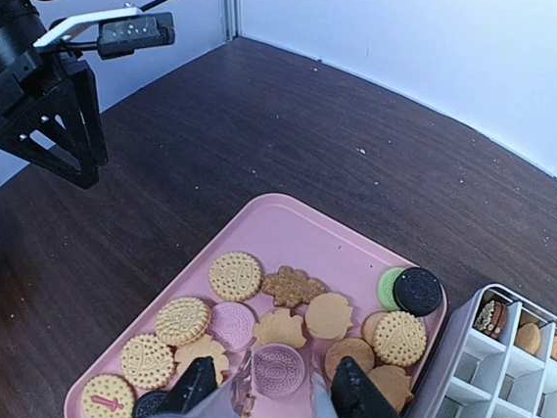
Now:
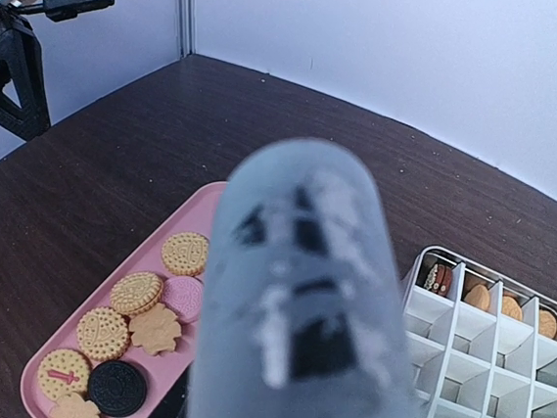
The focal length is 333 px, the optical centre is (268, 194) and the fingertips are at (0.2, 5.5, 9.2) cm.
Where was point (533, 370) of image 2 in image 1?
out of view
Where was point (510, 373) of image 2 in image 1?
out of view
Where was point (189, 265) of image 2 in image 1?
[238, 291]
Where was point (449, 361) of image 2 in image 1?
[494, 410]
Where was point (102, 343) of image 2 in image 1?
[147, 372]
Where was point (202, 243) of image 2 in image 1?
[252, 266]
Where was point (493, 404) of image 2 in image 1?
out of view
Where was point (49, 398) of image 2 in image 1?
out of view
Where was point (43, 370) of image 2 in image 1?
[86, 395]
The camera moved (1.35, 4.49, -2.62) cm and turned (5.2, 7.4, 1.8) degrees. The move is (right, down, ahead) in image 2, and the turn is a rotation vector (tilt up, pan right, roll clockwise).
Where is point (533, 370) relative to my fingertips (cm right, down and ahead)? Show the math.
In image 1: out of view, so can't triangulate
Depth ≈ 18.2 cm
Right of the camera ≈ 21.4 cm
Down from the camera ≈ 14.2 cm
From the fingertips = (right, down, depth) - fingertips = (21.4, 14.2, 18.2) - (0.2, 5.5, 9.2) = (21.2, 8.7, 9.0) cm
Would the fingertips close on that exact spot? no
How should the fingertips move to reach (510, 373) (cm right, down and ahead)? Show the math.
In image 1: out of view, so can't triangulate
Depth ≈ 18.4 cm
Right of the camera ≈ 18.8 cm
Down from the camera ≈ 13.9 cm
From the fingertips = (right, down, depth) - fingertips = (18.8, 13.9, 18.4) - (0.2, 5.5, 9.2) = (18.6, 8.4, 9.2) cm
Would the fingertips close on that exact spot? no
